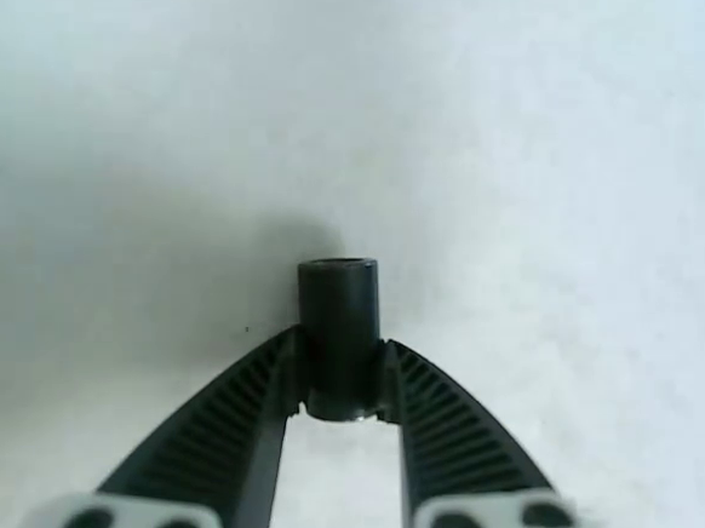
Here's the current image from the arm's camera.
Out of pixel 167,115 and the white tabletop at 539,118, the one further from the camera is the white tabletop at 539,118.
The camera's distance to pixel 436,423 comes out to 0.100 m.
distance from the white tabletop at 539,118 to pixel 158,464 is roughly 0.134 m
Comparing how far pixel 676,34 and pixel 24,194 are from the camera, the farther is pixel 676,34.
From the viewpoint of this photo, pixel 534,443 is 0.165 m away.
Of pixel 158,464 and pixel 435,18, the one nearer the lens is pixel 158,464.
A string stretched from pixel 24,194 to pixel 436,423 would measure 0.094 m.
